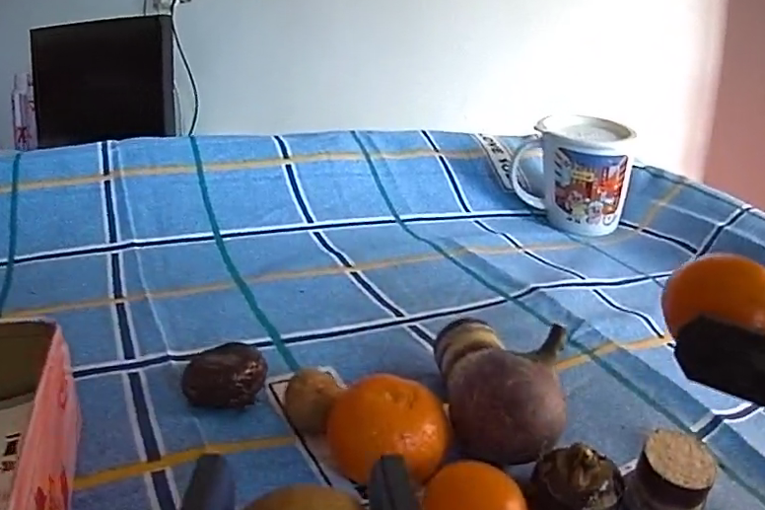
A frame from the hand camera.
**which direction does the printed mug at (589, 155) need to be dragged to reach the dark wrinkled fruit at (227, 374), right or left?
(A) left (B) right**
A

**Does the dark wrinkled fruit at (227, 374) lie farther from the camera than the printed mug, or closer to it?
(A) farther (B) closer**
B

**In the frame, which way do you look from the dark wrinkled fruit at (227, 374) to find the printed mug: down or up?
(A) up (B) down**
A

**Quick check: is the dark wrinkled fruit at (227, 374) more than 0.7 inches wide?
(A) No (B) Yes**
B

